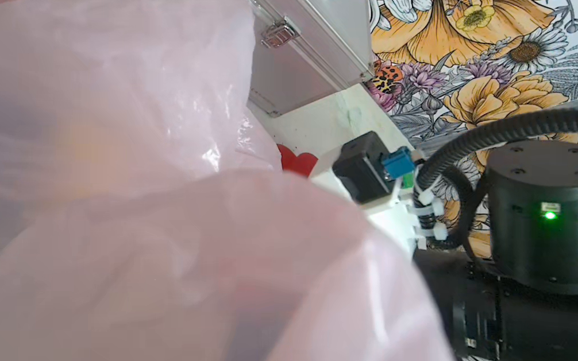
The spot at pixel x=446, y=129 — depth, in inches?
39.4 in
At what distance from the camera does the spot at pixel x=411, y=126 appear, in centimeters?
100.2 cm
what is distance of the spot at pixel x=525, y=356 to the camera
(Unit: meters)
0.260 m
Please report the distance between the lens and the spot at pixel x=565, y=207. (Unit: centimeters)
21.4 cm
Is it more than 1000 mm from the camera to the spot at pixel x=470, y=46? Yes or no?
no
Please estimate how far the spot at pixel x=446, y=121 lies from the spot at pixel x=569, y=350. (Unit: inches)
31.3 in
